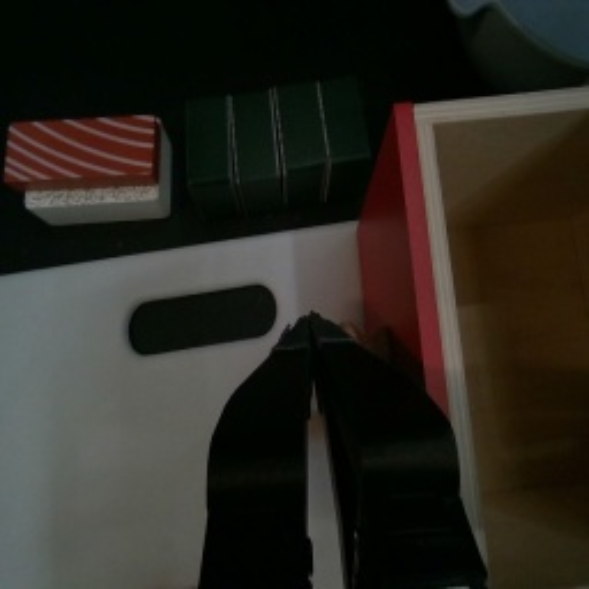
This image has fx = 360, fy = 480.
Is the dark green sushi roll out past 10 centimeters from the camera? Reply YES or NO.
YES
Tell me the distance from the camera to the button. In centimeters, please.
not in this picture
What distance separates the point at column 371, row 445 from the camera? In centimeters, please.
7.2 centimeters
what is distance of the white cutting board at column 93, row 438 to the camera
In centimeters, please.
18.8 centimeters
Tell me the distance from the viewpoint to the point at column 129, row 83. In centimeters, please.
21.5 centimeters
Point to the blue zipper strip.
not in the image
